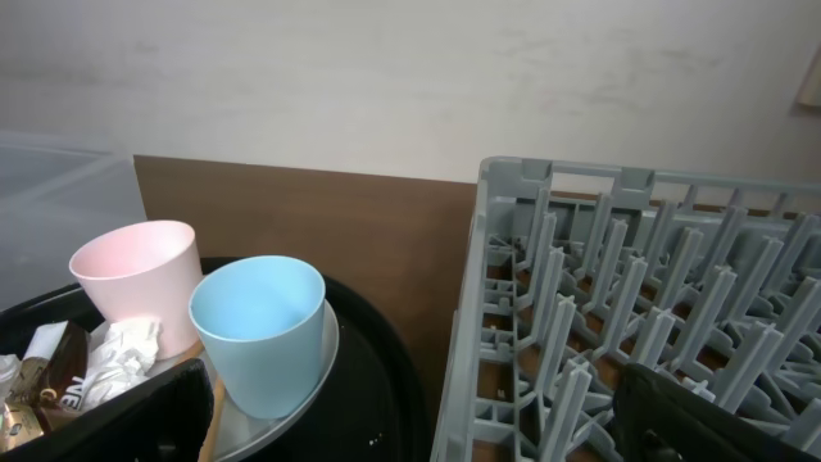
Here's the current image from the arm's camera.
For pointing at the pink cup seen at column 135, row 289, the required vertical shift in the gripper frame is down.
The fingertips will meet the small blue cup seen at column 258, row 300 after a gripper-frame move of 3.9 inches to the left, 3.4 inches down and 6.3 inches forward.
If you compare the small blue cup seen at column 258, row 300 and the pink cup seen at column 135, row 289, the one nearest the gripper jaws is the small blue cup.
